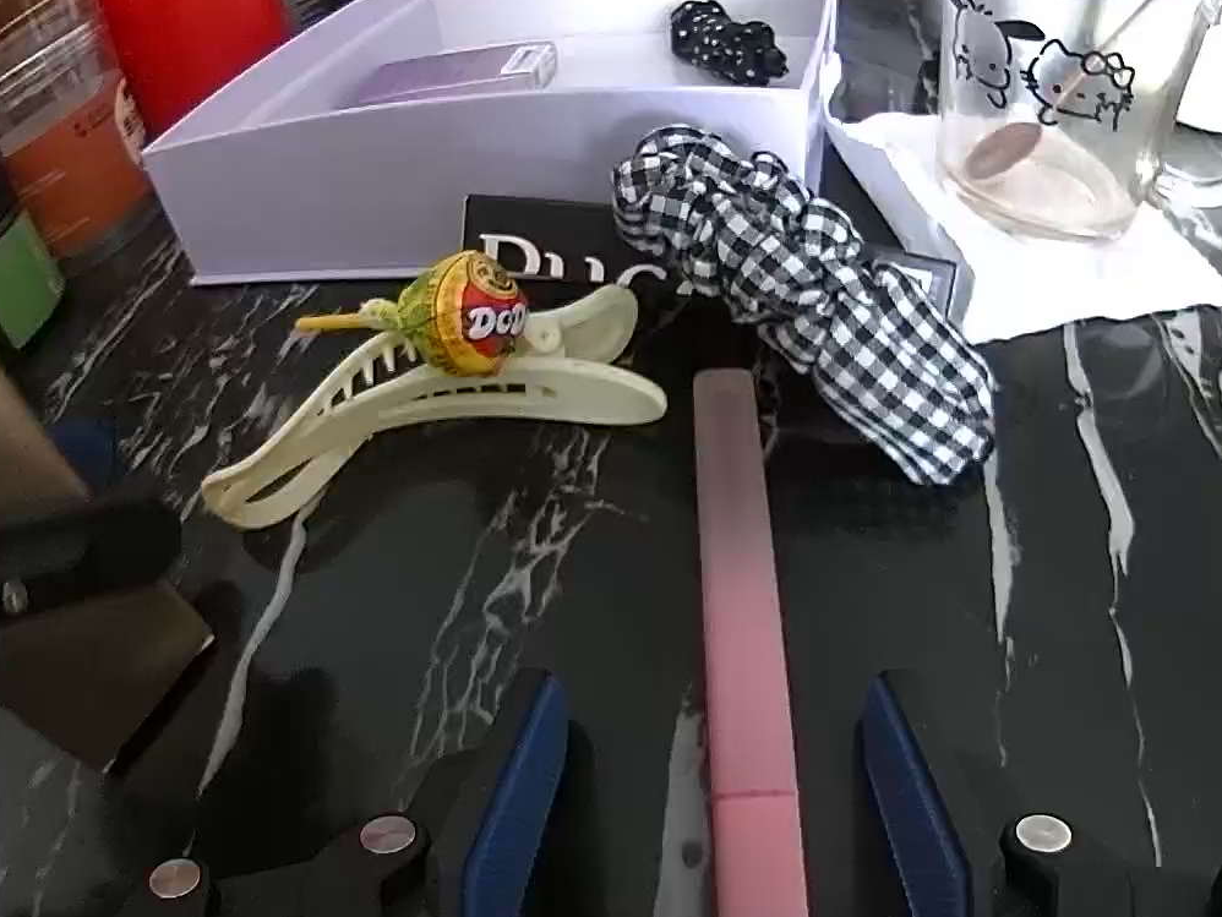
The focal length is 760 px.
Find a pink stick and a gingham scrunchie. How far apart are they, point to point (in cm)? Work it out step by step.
Pink stick: pixel (747, 710), depth ~ 11.7 cm
Gingham scrunchie: pixel (741, 229), depth ~ 13.6 cm
Gap in the image plane ~ 8.4 cm
Depth gap = 13.6 - 11.7 = 1.9 cm
Straight-line distance = sqrt(gap in the image plane**2 + depth gap**2) = sqrt(8.4**2 + 1.9**2) = 8.6 cm
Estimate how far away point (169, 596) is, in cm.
12.4
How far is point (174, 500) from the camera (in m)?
0.163
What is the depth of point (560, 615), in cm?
14.1
